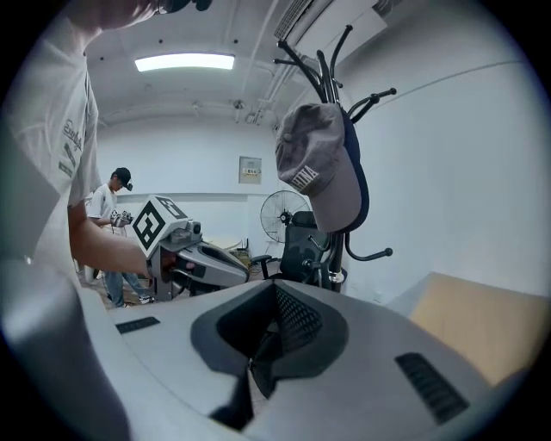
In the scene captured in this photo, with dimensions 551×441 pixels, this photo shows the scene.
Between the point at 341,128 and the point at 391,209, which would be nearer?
the point at 341,128

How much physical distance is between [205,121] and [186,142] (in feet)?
1.941

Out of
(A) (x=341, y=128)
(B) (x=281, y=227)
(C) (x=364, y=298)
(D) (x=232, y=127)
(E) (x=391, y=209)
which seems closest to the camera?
(A) (x=341, y=128)

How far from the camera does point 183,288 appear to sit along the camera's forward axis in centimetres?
15.5

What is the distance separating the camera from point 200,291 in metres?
0.165

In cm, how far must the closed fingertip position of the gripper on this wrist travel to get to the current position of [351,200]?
19.4

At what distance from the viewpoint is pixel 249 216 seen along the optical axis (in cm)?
269.5

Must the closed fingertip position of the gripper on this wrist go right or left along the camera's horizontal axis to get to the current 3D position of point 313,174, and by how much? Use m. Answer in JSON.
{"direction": "right", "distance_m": 0.071}

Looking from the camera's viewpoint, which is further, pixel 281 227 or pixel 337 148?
pixel 281 227

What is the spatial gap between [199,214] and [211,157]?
1.144 meters

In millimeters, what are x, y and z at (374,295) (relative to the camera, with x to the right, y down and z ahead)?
(940, 735, 962)

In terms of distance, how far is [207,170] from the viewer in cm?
227.0

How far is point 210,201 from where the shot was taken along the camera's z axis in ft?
7.792

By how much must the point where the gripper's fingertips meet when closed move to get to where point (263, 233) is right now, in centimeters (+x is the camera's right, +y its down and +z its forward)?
(-27.0, 27.2, 272.0)

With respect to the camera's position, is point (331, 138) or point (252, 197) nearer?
point (331, 138)

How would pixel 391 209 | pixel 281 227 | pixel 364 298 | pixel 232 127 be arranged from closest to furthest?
pixel 391 209 → pixel 364 298 → pixel 281 227 → pixel 232 127

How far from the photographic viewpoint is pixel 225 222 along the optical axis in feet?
8.250

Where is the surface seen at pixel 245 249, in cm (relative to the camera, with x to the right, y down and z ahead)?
(-62.4, 61.7, 256.9)

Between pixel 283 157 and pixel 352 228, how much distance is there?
19.9 centimetres

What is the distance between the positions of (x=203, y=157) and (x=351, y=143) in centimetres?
276.1

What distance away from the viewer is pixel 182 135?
6.487ft

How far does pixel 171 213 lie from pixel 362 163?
1492mm

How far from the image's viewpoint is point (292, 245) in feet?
4.745

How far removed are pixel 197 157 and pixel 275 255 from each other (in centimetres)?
262.7

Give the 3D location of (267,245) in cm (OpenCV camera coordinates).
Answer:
(-20.5, 60.0, 286.1)

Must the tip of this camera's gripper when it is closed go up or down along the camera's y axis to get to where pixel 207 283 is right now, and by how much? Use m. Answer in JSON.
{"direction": "down", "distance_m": 0.034}

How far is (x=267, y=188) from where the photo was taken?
279.0 cm
